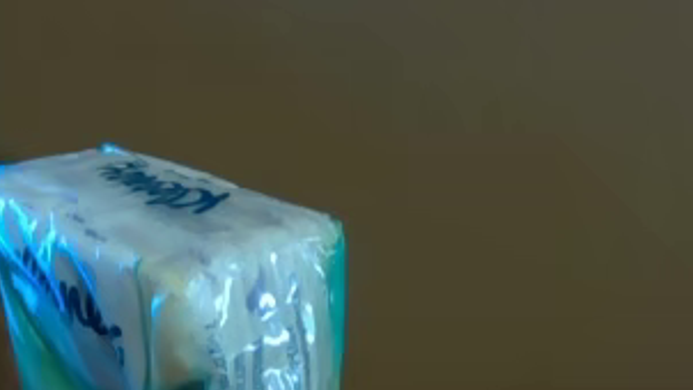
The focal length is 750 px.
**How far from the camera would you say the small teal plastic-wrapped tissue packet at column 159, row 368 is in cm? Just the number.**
8

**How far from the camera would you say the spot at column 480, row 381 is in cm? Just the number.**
36

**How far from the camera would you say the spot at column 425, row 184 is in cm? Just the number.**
28

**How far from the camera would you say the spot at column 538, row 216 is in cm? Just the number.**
29

